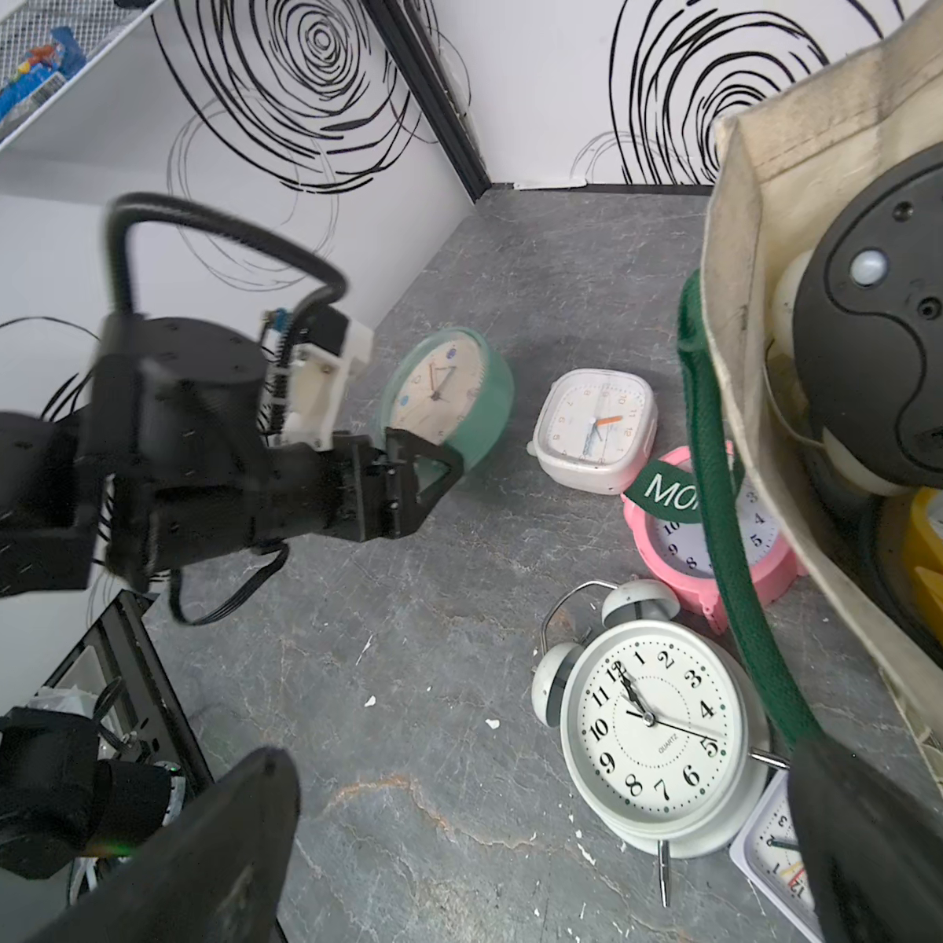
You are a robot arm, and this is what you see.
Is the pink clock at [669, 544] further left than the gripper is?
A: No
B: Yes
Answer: A
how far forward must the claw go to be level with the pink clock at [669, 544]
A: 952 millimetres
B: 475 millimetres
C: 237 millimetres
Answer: C
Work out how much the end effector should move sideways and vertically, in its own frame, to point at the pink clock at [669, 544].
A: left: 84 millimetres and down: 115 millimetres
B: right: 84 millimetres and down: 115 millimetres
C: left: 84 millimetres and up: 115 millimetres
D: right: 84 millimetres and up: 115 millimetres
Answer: B
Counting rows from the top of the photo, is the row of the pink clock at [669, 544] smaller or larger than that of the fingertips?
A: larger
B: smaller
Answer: B
